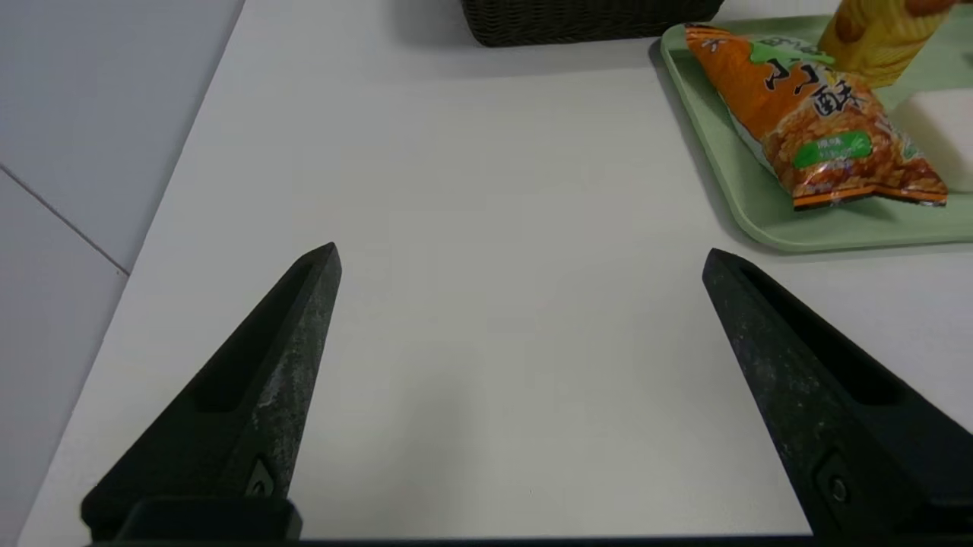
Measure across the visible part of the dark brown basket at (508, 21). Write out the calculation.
Real size ≈ 20.1 cm
Opposite edges: (467, 23), (679, 23)
Apparent size = 679 − 467 = 212 px
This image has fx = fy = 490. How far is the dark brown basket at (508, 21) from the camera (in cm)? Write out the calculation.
Distance = focal length × real size / apparent size = 490 × 20.1 / 212 = 46.5 cm
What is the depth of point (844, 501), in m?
0.077
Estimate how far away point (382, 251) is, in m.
0.341
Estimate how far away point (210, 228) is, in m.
0.360
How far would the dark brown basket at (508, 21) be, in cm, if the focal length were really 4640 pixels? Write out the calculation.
Distance = focal length × real size / apparent size = 4640 × 20.1 / 212 = 439.9 cm
